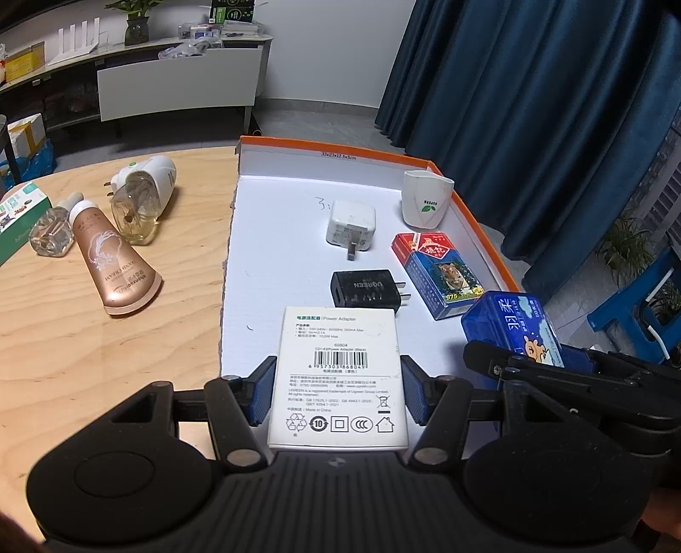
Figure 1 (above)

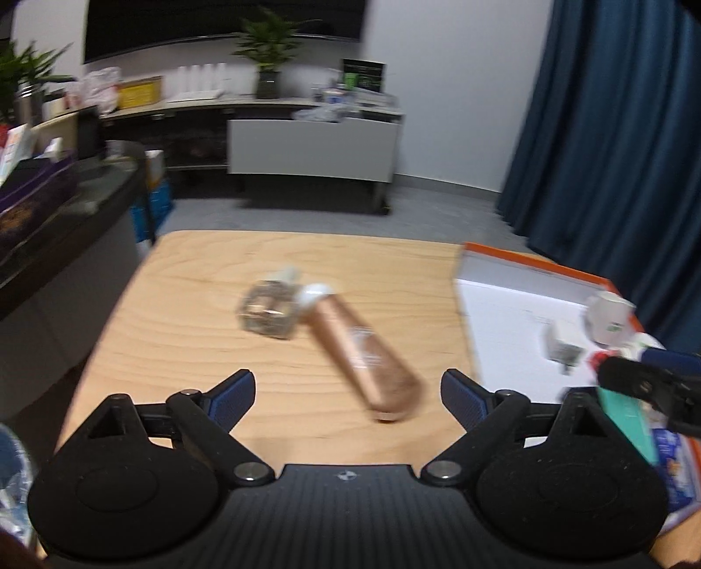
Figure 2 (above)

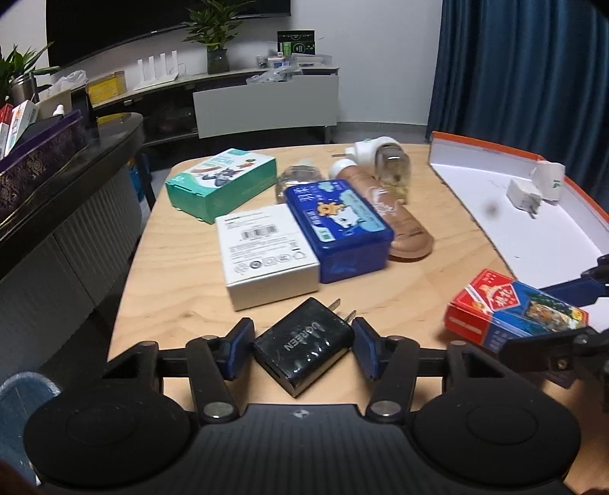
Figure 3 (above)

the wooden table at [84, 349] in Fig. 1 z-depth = 16 centimetres
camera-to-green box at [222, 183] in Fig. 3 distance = 24 centimetres
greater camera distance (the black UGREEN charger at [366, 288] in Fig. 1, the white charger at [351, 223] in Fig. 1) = the white charger
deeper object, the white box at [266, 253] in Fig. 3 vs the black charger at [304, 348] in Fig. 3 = the white box
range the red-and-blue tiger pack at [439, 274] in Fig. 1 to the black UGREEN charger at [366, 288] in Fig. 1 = 7 centimetres
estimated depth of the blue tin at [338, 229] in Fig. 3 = 19 centimetres
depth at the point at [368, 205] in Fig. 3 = 21 centimetres
